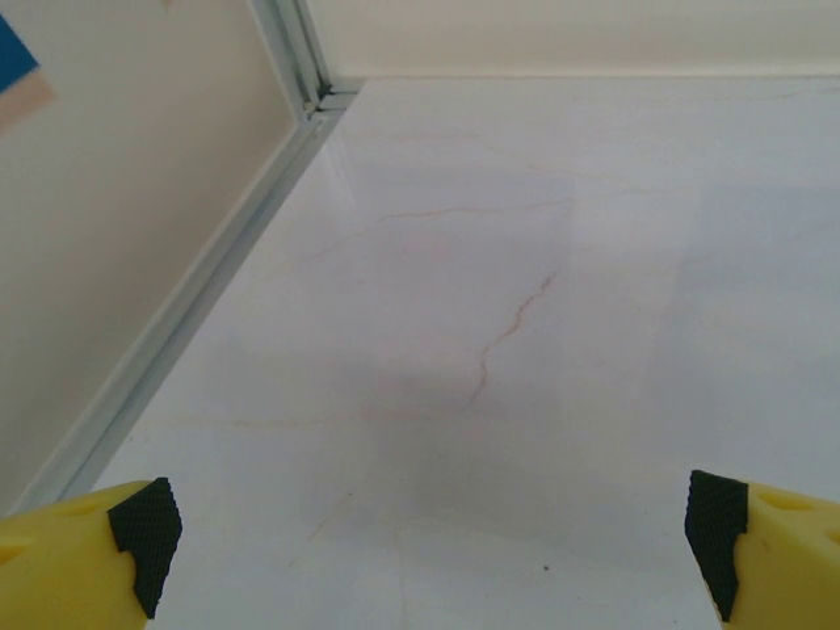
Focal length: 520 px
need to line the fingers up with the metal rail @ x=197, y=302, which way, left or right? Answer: Left!
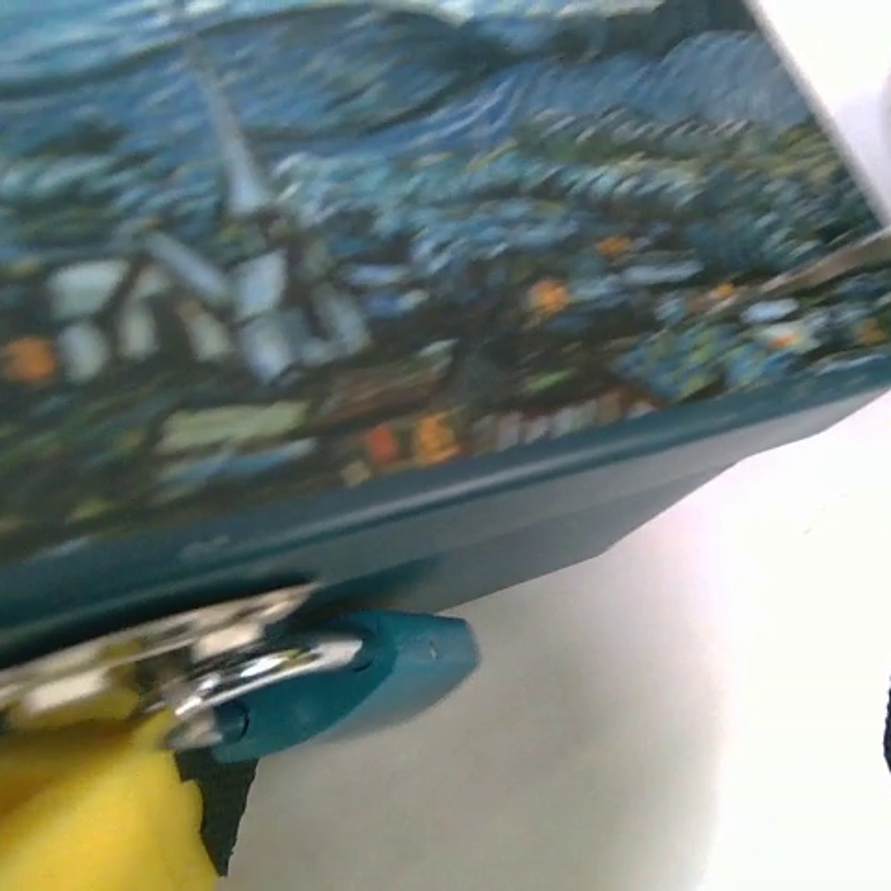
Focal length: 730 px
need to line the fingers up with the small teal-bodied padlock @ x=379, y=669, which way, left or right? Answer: Left!
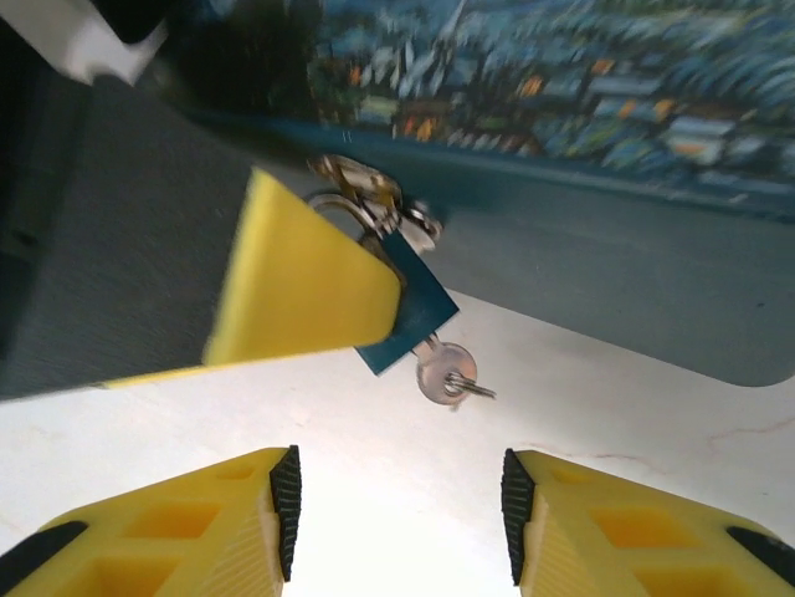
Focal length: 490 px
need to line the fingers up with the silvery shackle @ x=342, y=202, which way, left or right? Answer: Left!
